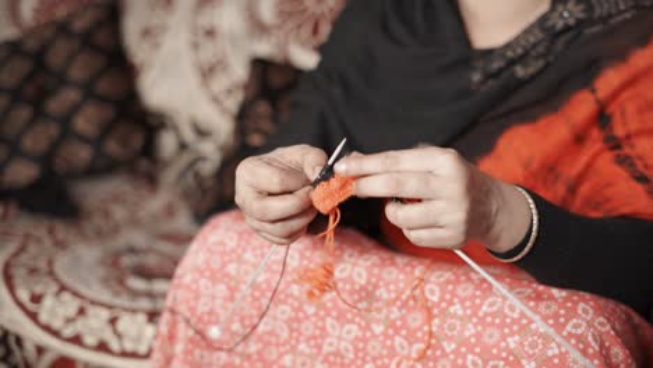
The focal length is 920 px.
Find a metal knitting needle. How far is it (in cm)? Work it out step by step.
Pixel: (264, 262)
Opposite edges: (212, 338), (346, 138)
Apparent span = sqrt((346 - 212)^2 + (338 - 138)^2) = 241 px
Real span ≈ 23.4 cm
Depth = focal length * real span / apparent span = 920 * 23.4 / 241 = 89.3 cm
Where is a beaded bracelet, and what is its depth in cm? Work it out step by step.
Pixel: (530, 230)
Opposite edges: (511, 262), (533, 201)
Apparent span = sqrt((533 - 511)^2 + (262 - 201)^2) = 65 px
Real span ≈ 5.6 cm
Depth = focal length * real span / apparent span = 920 * 5.6 / 65 = 79.3 cm
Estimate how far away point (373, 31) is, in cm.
106.8
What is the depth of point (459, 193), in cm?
73.0
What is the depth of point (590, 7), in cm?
91.2
